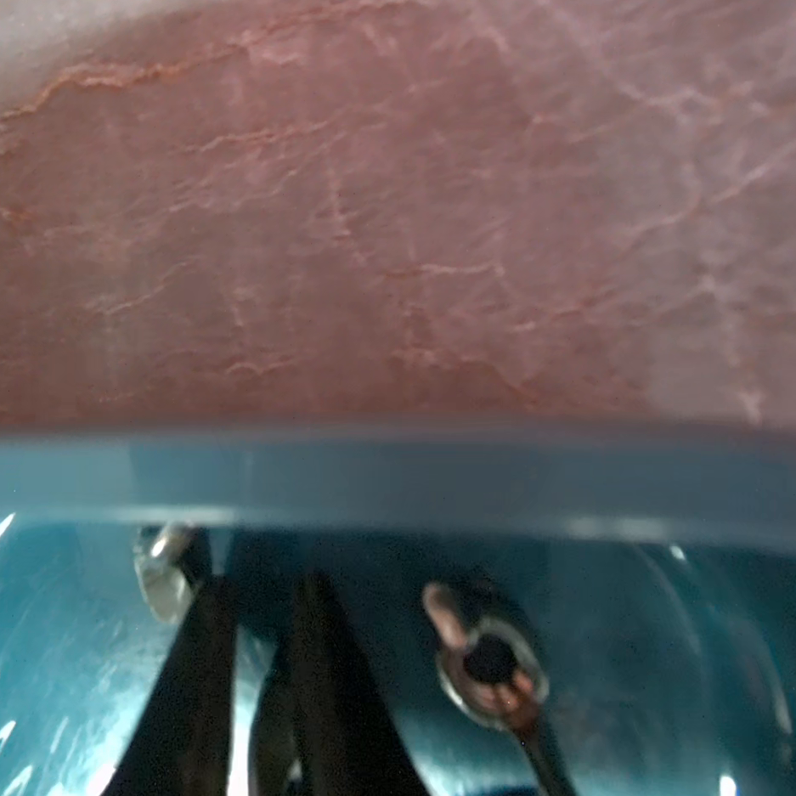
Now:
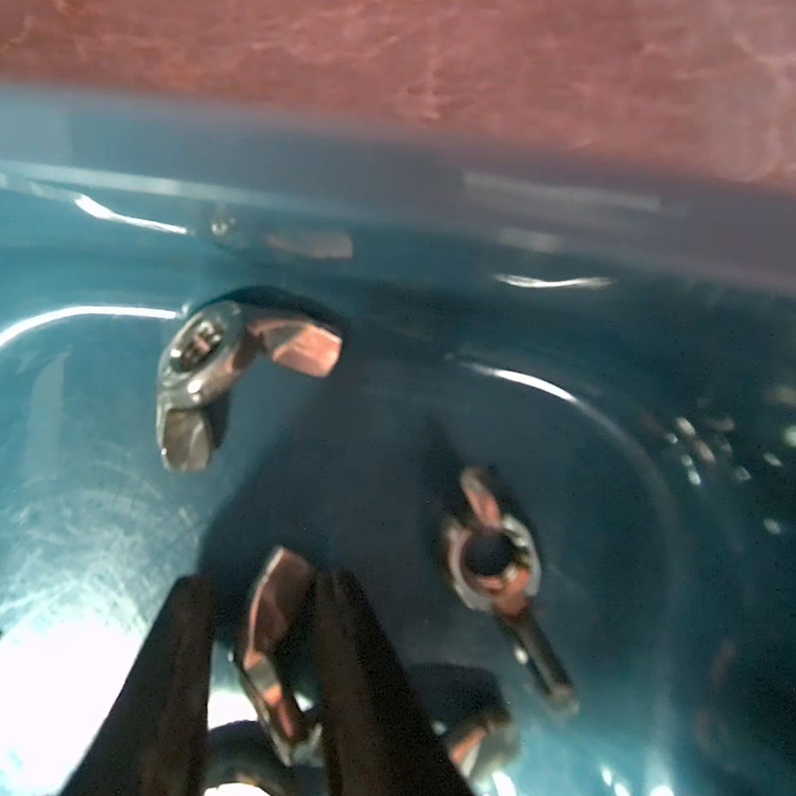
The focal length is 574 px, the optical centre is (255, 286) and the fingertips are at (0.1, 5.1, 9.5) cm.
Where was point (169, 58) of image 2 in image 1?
[102, 237]
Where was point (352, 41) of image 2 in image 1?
[256, 183]
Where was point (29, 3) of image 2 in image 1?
out of view
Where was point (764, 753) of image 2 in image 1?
out of view
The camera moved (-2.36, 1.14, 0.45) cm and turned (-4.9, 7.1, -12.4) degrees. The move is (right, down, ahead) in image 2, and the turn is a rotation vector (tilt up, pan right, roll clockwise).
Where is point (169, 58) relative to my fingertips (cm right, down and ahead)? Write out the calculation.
Match in image 1: (102, 237)
Lens distortion: small
Without the rotation = (102, 237) rotated by (4.9, -7.1, 12.4) degrees = (41, 143)
Parallax in x = 41 - 169 = -128 px
Pixels from centre = 41 - 255 = -214 px
Depth = (focal length * move right - pixels from centre * move ahead) / parallax = (574 * (-2.36) - (-214) * 0.45) / (-128) = (-1354.64 - (-96.3)) / (-128) = -1258.34 / (-128) = 9.8 cm
Right of the camera ~ -1.5 cm
Down from the camera ~ -3.6 cm
From the fingertips = (right, down, depth) - fingertips = (-1.5, -3.6, 9.8) - (0.1, 5.1, 9.5) = (-1.6, -8.7, 0.3) cm
Between the fingers? no
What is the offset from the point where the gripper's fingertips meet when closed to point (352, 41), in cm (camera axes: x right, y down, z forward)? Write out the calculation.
Match in image 1: (256, 183)
Lens distortion: small
Without the rotation = (256, 183) rotated by (4.9, -7.1, 12.4) degrees = (213, 126)
Parallax in x = 213 - 352 = -139 px
Pixels from centre = 213 - 255 = -42 px
Depth = (focal length * move right - pixels from centre * move ahead) / parallax = (574 * (-2.36) - (-42) * 0.45) / (-139) = (-1354.64 - (-18.9)) / (-139) = -1335.74 / (-139) = 9.6 cm
Right of the camera ~ 1.6 cm
Down from the camera ~ -3.8 cm
From the fingertips = (right, down, depth) - fingertips = (1.6, -3.8, 9.6) - (0.1, 5.1, 9.5) = (1.5, -8.9, 0.1) cm
Between the fingers? no
